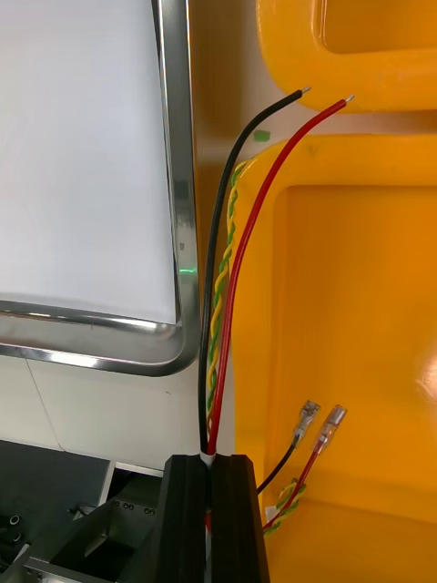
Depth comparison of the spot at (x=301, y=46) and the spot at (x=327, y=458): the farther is the spot at (x=327, y=458).
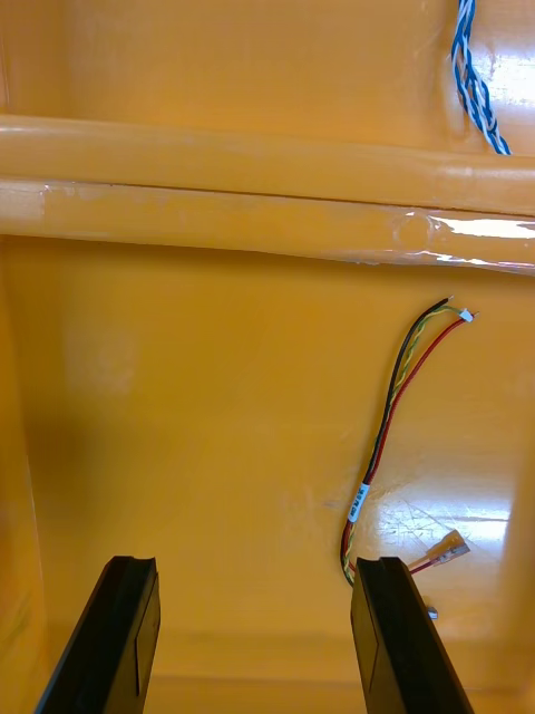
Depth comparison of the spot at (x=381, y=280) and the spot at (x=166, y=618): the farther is the spot at (x=166, y=618).
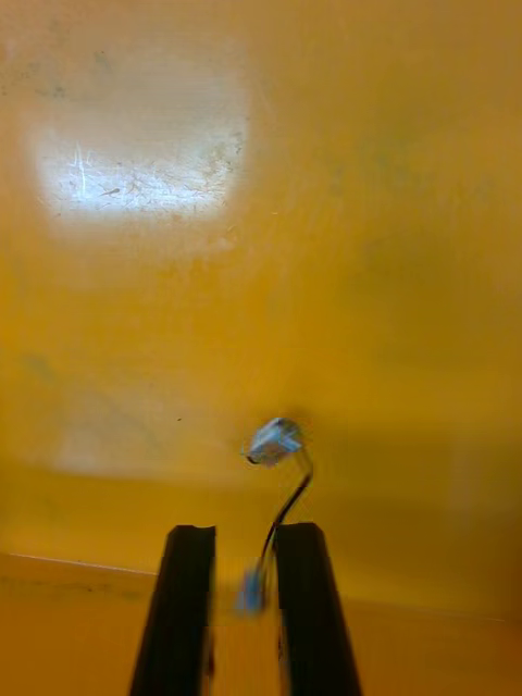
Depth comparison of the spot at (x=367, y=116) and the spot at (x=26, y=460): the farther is the spot at (x=26, y=460).
